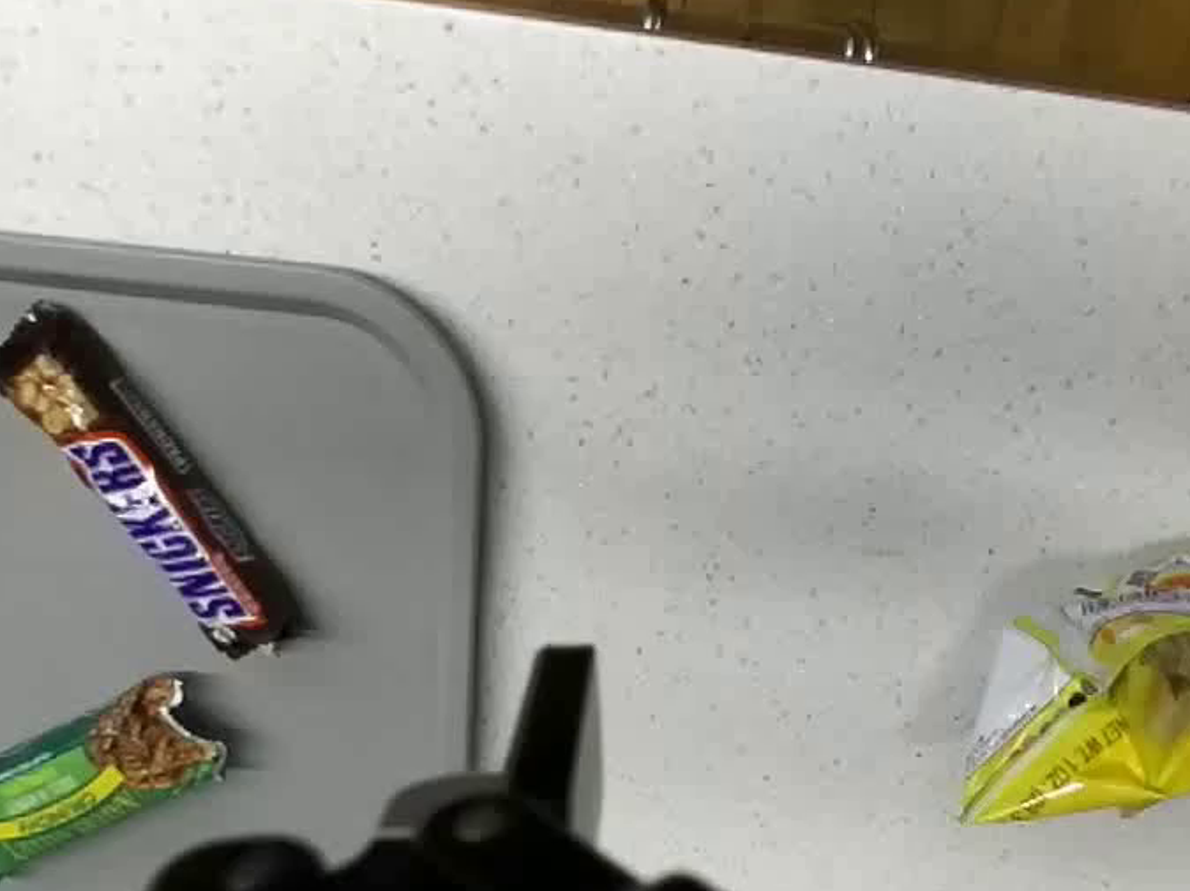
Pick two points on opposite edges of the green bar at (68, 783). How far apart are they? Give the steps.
Actual size ~ 4.2 cm
Opposite edges: (46, 733), (92, 834)
Apparent size = sqrt((92 - 46)**2 + (834 - 733)**2) = 111 px
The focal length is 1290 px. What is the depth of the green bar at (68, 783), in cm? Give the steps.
Distance from the camera = focal length * actual size / apparent size = 1290 * 4.2 / 111 = 48.8 cm
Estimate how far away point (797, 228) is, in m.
0.414
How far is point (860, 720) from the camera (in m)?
0.493
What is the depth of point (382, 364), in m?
0.434
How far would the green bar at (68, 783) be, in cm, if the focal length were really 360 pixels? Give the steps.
Distance from the camera = focal length * actual size / apparent size = 360 * 4.2 / 111 = 13.6 cm
